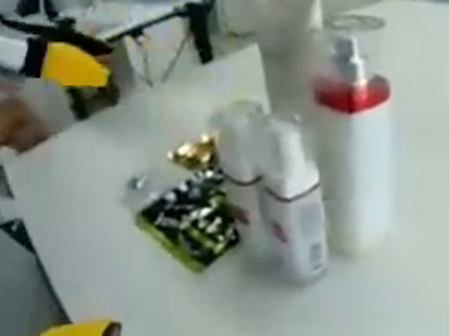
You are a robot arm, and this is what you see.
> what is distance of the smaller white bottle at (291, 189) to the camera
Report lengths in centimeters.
21.1 cm
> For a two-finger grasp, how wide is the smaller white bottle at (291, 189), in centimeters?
3.5 cm
